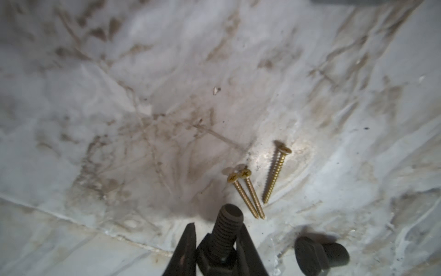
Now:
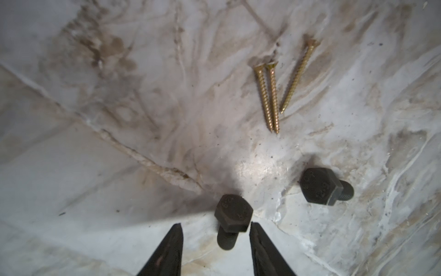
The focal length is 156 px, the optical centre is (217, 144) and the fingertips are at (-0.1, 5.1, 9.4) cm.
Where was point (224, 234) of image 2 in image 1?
out of view
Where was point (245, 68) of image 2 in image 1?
[222, 177]
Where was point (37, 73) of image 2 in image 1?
[65, 210]
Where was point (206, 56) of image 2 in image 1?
[185, 176]
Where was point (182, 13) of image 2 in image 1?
[158, 152]
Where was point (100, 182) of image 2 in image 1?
[124, 265]
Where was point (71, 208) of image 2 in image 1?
out of view
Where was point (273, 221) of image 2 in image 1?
[273, 275]
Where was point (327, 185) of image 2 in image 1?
[315, 266]
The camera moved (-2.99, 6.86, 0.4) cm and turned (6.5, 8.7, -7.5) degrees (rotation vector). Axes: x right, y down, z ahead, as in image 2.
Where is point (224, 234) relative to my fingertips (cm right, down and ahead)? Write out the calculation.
Same point in image 1: out of view, so can't triangulate
Depth by eye ≈ 10.5 cm
Right of the camera ≈ 0.4 cm
Down from the camera ≈ 5.7 cm
From the fingertips = (right, down, depth) - fingertips = (0.4, 5.7, 10.5) - (-0.1, 5.1, 9.4) = (0.5, 0.6, 1.1) cm
Between the fingers? maybe
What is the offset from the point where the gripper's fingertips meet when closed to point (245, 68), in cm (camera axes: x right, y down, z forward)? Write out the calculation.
Same point in image 1: (222, 177)
Lens distortion: small
Without the rotation = (222, 177) rotated by (-6.5, -8.7, 7.5) degrees = (192, 195)
Shift in y = 195 - 68 = 127 px
Pixels from centre = 195 - 144 = 51 px
Depth = (focal length × move down - pixels from centre × move ahead) / shift = (156 × 6.86 - 51 × 0.4) / 127 = (1070.16 - 20.4) / 127 = 1049.76 / 127 = 8.3 cm
Right of the camera ≈ 1.5 cm
Down from the camera ≈ -3.8 cm
From the fingertips = (right, down, depth) - fingertips = (1.5, -3.8, 8.3) - (-0.1, 5.1, 9.4) = (1.6, -8.9, -1.1) cm
Between the fingers? no
